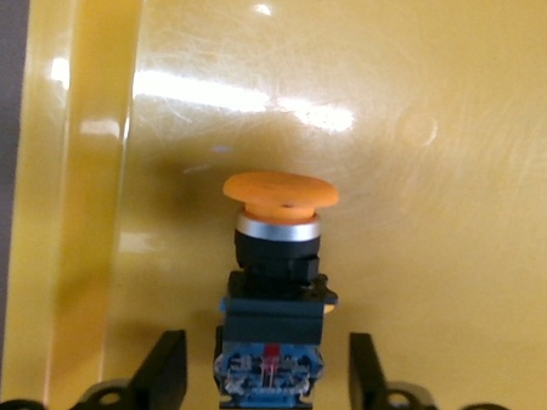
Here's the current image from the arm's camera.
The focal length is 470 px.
Q: sideways + vertical offset from gripper axis to the orange button located at (271, 287)
Give it in inches.
A: 0.0 in to the right, then 1.0 in up.
